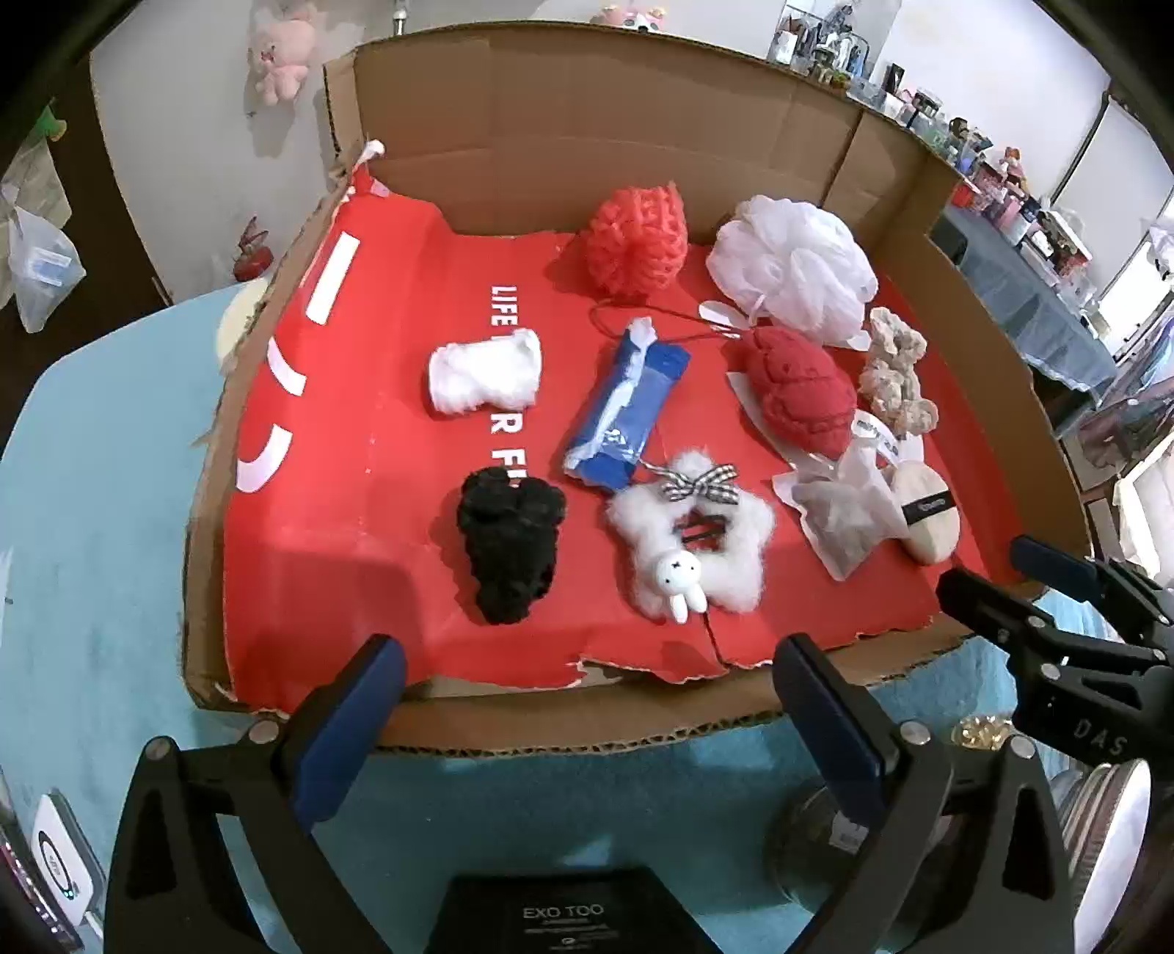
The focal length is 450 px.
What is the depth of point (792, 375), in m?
0.169
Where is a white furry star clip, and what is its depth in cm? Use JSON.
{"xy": [691, 541], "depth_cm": 15.0}
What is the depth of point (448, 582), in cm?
14.5
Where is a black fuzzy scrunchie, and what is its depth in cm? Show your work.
Location: (511, 548)
Edge pixels: (461, 538), (557, 556)
Size in the image = √((557 - 461)² + (556 - 538)²) = 98 px
Real size ≈ 2.8 cm
Distance = focal length × real size / size in the image = 450 × 2.8 / 98 = 12.9 cm
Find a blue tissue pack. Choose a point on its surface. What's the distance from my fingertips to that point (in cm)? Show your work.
Where the fingertips would meet: pixel (587, 626), depth ≈ 13.1 cm
Blue tissue pack: pixel (629, 409), depth ≈ 16.5 cm
Ahead = object depth - fingertip depth = 16.5 - 13.1 = 3.4 cm
Right of the fingertips ≈ 1.6 cm
Down from the fingertips ≈ -7.2 cm
Distance = √(ahead² + right² + down²) = √(3.4² + 1.6² + (-7.2)²) = 8.1 cm
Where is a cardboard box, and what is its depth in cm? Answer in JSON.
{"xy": [603, 133], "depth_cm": 17.8}
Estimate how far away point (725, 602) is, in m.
0.144
